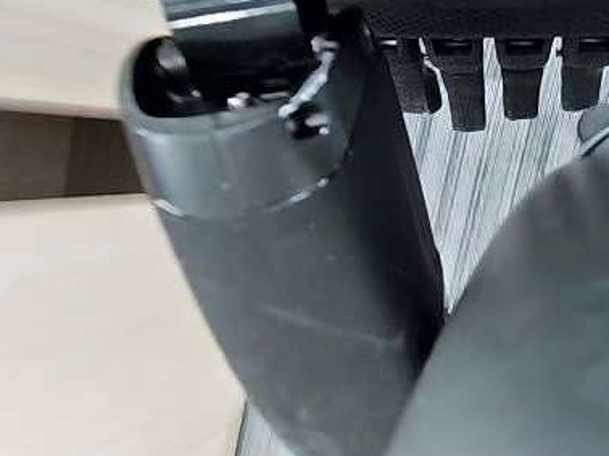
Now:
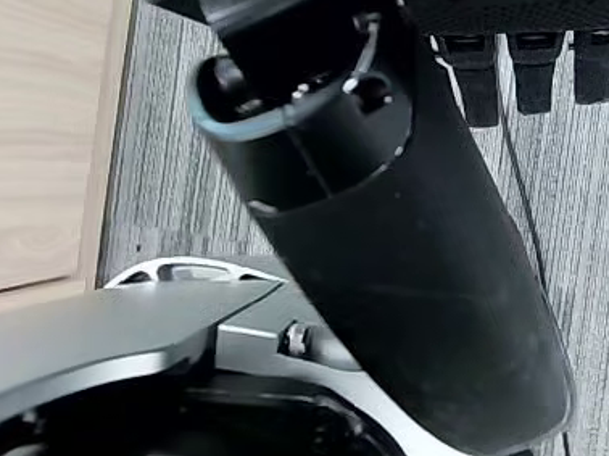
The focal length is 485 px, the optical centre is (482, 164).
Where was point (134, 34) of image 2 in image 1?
out of view
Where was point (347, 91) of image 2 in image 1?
moved
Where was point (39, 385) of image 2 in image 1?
out of view
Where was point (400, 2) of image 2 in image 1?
on the gripper
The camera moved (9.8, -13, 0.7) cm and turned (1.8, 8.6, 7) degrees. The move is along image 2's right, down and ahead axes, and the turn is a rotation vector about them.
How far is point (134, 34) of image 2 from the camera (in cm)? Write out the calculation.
Match in image 1: out of view, so can't triangulate
Estimated depth ~ 55.7 cm
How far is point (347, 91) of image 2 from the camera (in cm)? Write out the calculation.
Match in image 1: it moved, so can't triangulate
Estimated depth ~ 6.0 cm
